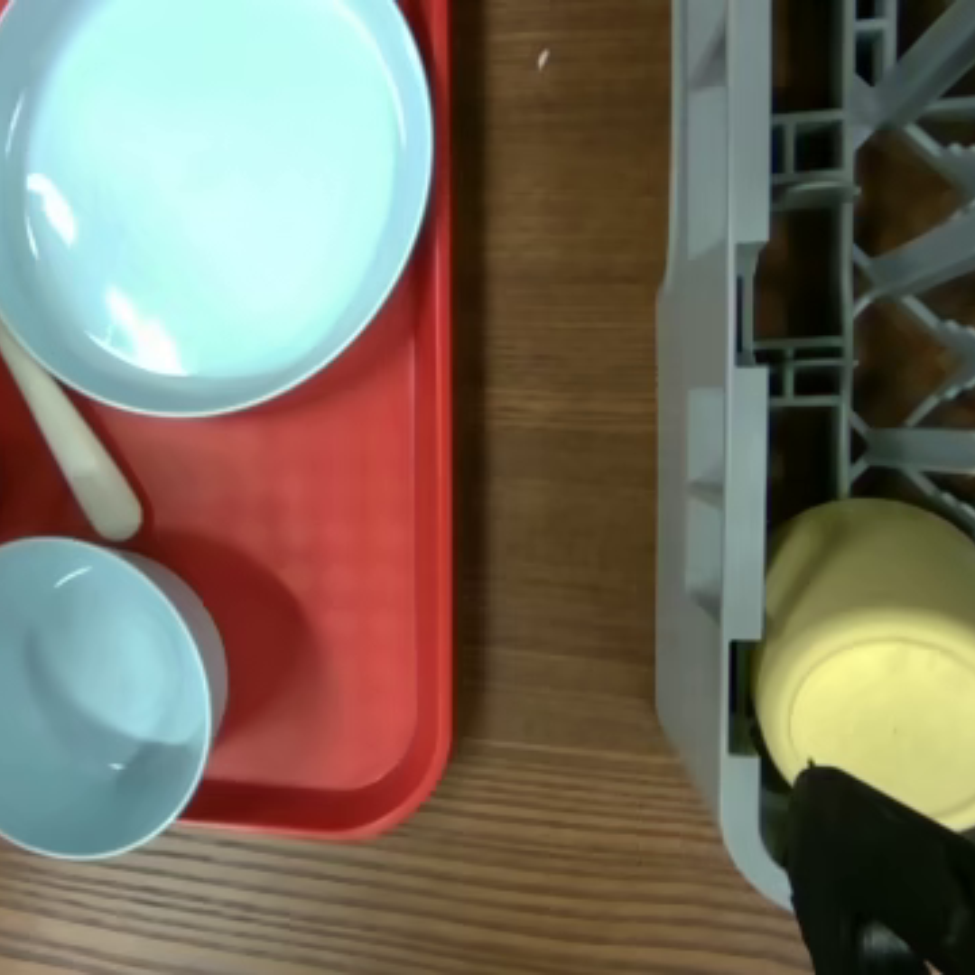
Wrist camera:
Which way is the red serving tray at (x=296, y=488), left or right of the gripper jaws?
left

if the hand moves 30 cm straight ahead, does it still fall short of the red serving tray
no

